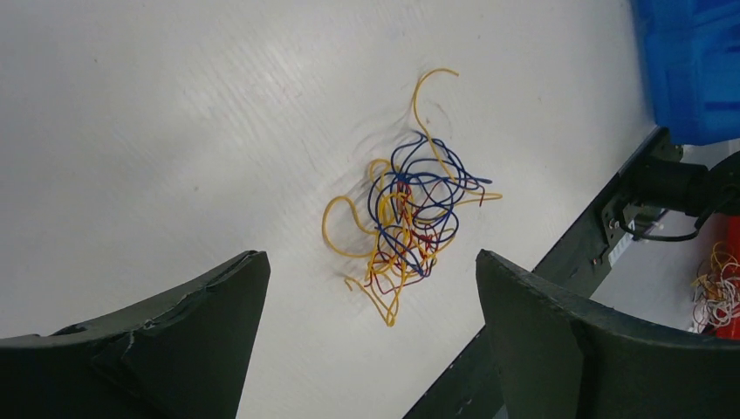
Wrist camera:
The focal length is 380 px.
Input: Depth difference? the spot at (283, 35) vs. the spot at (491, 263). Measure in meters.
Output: About 0.121 m
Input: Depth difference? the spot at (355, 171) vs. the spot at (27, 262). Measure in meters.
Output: About 0.090 m
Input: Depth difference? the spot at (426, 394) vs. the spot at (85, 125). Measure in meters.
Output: About 0.197 m
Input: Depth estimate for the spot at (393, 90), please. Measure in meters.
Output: About 0.302 m
